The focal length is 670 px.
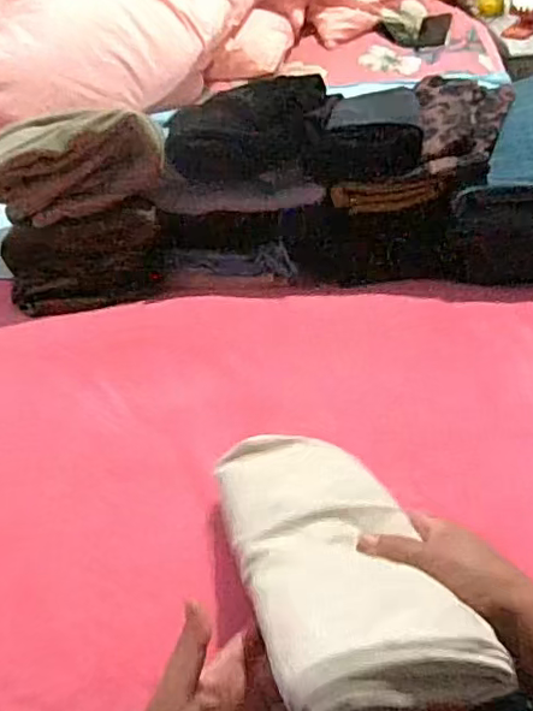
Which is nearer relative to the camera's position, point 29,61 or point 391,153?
point 391,153

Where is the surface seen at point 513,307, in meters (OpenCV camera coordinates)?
(0.317, -0.060, 0.834)

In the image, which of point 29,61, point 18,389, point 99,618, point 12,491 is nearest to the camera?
point 99,618

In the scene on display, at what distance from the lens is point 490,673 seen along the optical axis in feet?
1.248

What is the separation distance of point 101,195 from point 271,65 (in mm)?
896

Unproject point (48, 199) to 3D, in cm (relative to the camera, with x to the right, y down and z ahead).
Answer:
(-27.5, -20.0, 90.9)

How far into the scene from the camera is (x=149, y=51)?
139.4cm

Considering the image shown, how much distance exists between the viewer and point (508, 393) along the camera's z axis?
2.377 feet

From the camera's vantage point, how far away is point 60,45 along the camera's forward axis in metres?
1.342

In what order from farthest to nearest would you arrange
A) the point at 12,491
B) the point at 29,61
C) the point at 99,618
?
the point at 29,61 > the point at 12,491 > the point at 99,618

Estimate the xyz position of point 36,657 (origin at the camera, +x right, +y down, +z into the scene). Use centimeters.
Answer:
(-18.3, 24.6, 55.5)

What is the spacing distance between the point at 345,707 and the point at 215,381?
1.644 feet

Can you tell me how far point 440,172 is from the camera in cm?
83.5

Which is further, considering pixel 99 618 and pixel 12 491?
pixel 12 491

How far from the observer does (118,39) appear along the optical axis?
4.513ft

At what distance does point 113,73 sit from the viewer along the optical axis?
1383 millimetres

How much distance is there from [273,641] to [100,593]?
0.254 meters

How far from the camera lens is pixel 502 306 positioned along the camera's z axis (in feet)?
2.777

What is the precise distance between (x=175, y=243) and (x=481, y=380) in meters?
0.464

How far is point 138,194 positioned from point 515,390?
0.551 metres

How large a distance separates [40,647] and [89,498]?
0.165m

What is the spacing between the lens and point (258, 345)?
2.830 ft
